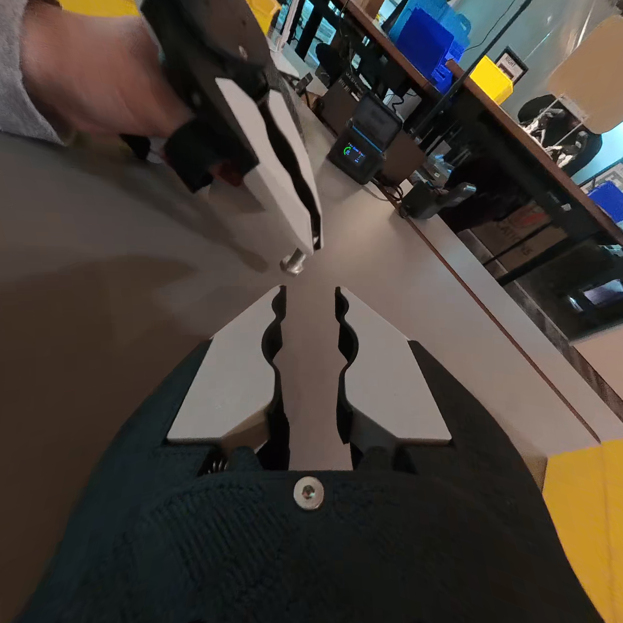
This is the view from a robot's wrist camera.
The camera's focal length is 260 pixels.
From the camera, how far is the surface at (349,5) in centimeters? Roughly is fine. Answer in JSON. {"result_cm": 139}
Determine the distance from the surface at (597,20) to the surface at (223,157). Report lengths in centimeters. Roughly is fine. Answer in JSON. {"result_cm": 411}
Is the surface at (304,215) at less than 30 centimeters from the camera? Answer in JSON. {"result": true}
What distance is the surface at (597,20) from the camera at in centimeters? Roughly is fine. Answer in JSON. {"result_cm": 227}
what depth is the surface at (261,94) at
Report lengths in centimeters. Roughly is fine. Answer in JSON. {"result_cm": 17}
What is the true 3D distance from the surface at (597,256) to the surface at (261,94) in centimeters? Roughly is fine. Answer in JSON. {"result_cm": 413}
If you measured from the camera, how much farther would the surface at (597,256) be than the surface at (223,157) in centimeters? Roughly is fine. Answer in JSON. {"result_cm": 268}
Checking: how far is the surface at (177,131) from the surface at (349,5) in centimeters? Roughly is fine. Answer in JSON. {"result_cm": 199}
